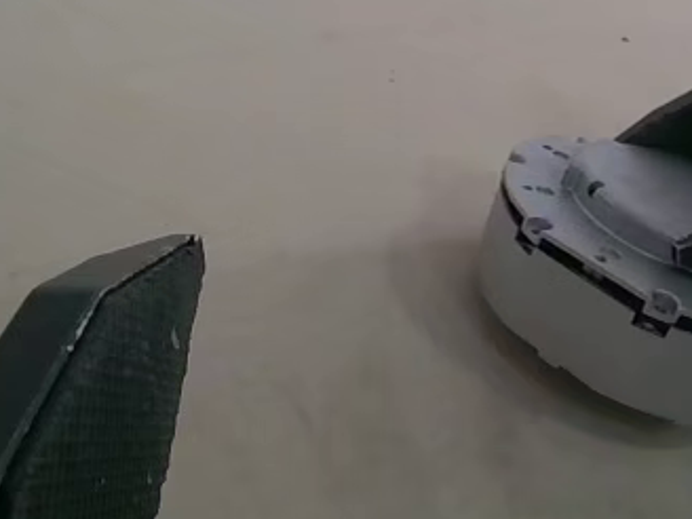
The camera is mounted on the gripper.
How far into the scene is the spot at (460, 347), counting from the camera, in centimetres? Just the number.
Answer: 22.0
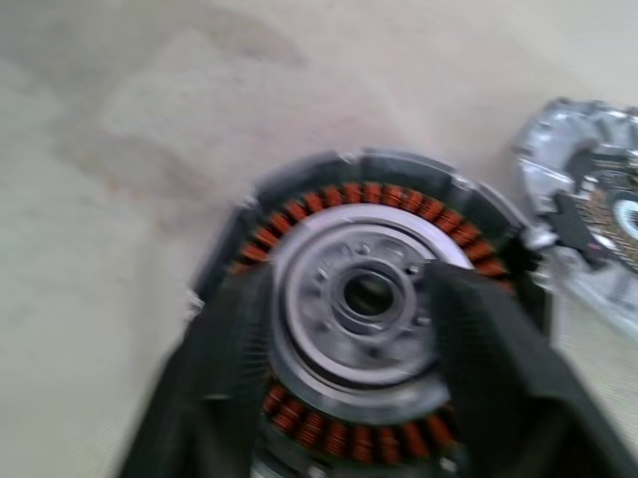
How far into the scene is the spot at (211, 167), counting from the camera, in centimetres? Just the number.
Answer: 16.0
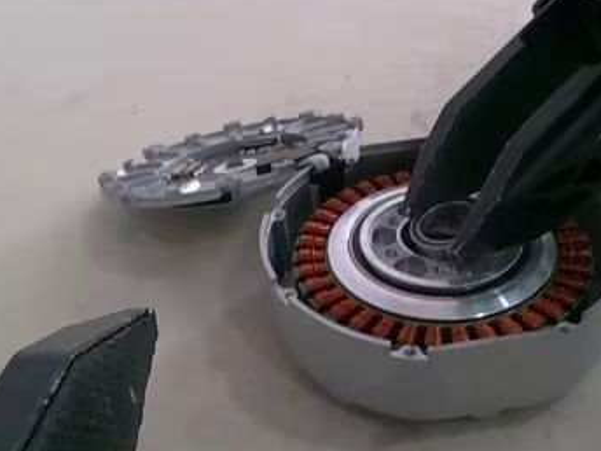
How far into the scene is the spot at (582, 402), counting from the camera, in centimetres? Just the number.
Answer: 16.6
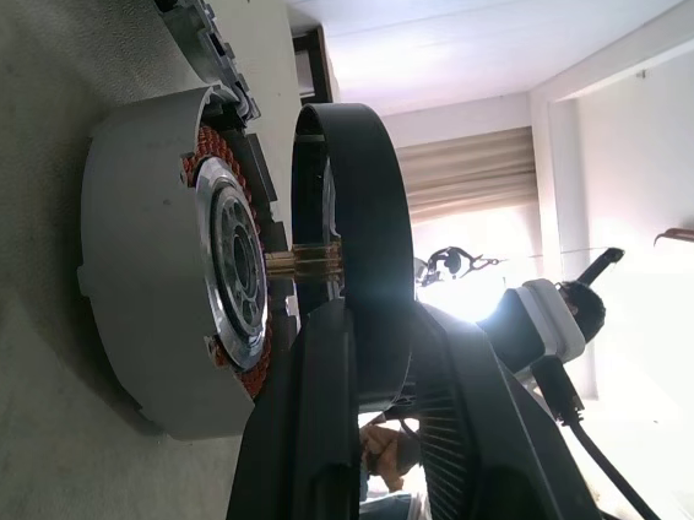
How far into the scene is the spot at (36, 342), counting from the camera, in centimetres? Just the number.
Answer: 9.0
